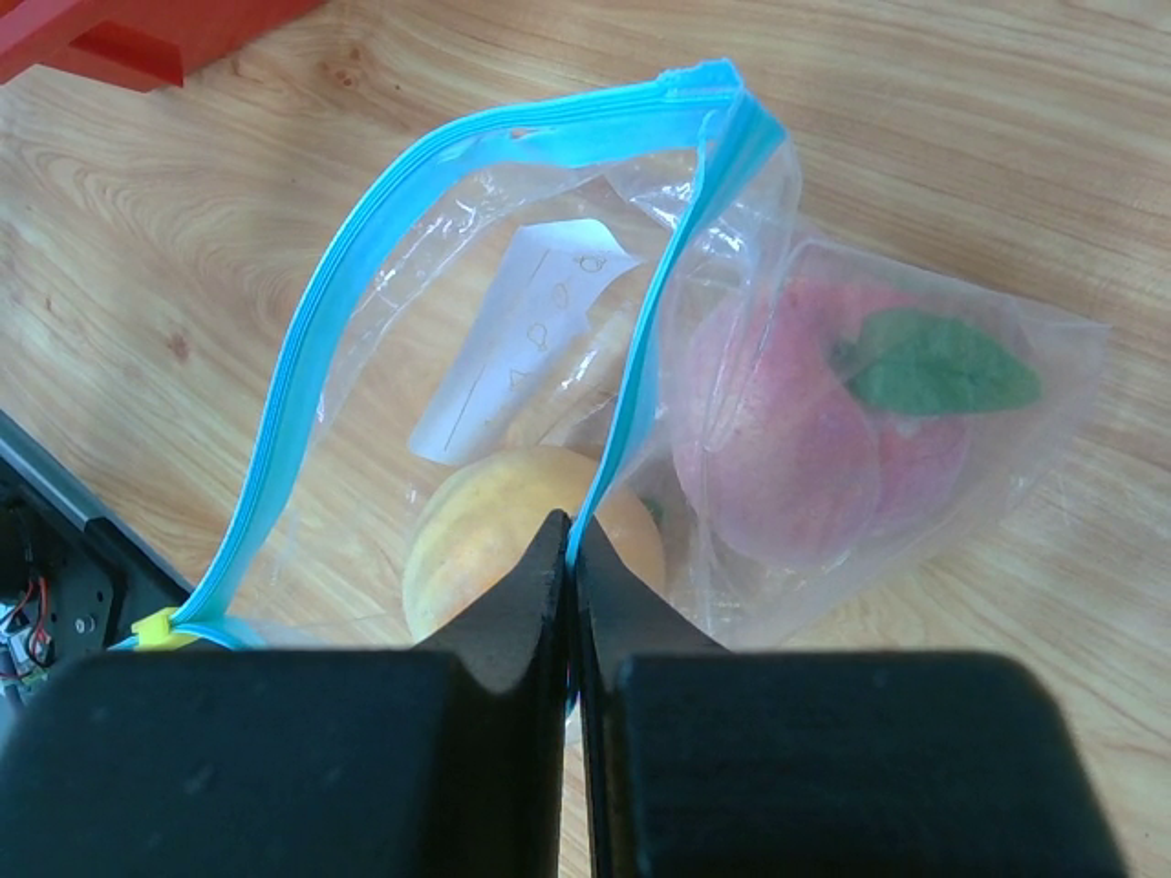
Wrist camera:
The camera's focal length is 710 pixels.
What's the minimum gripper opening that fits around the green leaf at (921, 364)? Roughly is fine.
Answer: Just about 3 cm.
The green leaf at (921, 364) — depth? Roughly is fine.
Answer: Roughly 20 cm.
